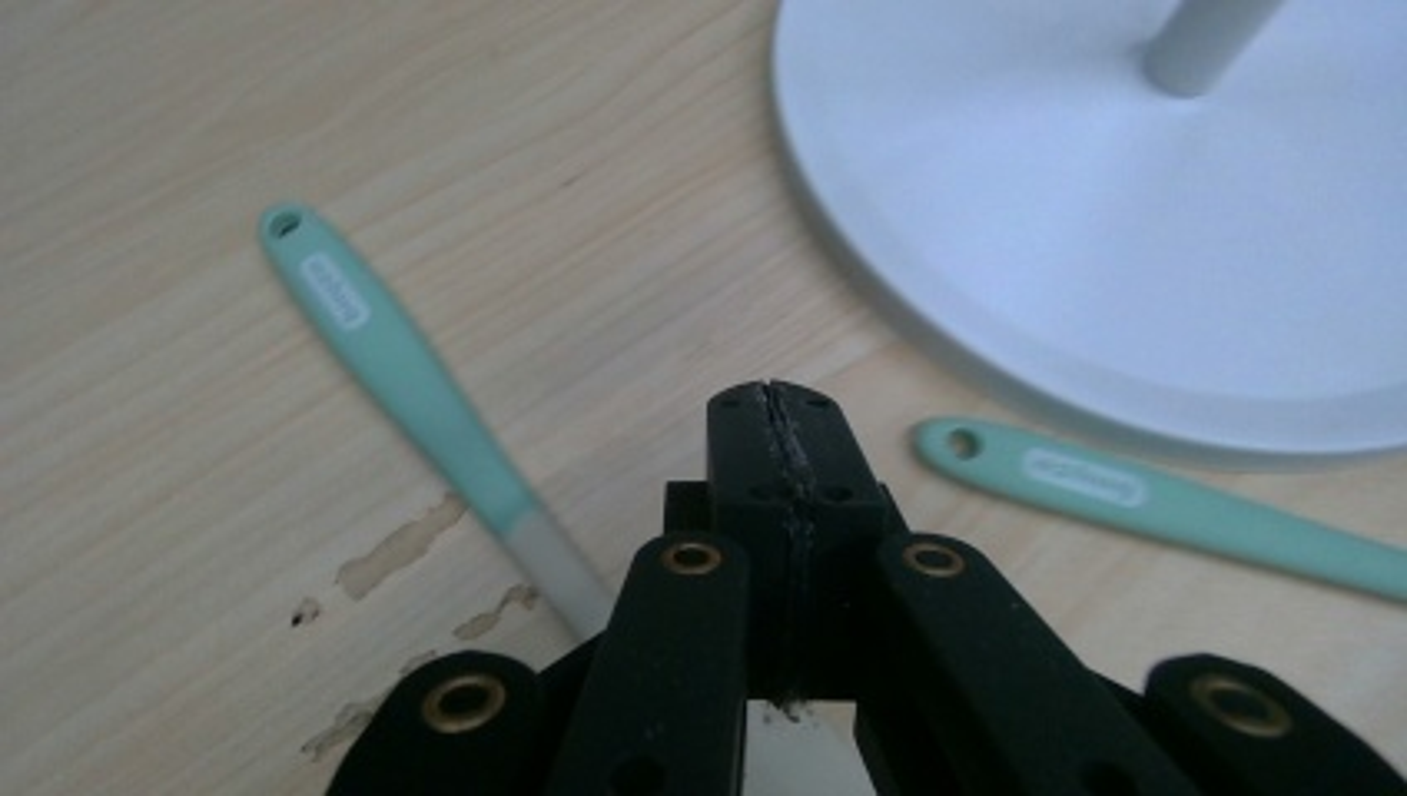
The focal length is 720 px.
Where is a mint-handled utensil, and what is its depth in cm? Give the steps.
Location: (1013, 462)
Edge pixels: (1154, 536), (1172, 476)
Apparent size = sqrt((1172 - 1154)**2 + (536 - 476)**2) = 63 px
True size ~ 1.3 cm
Distance from the camera = focal length * true size / apparent size = 720 * 1.3 / 63 = 14.9 cm
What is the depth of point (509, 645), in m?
0.144
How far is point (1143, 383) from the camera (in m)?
0.153
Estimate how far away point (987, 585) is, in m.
0.068
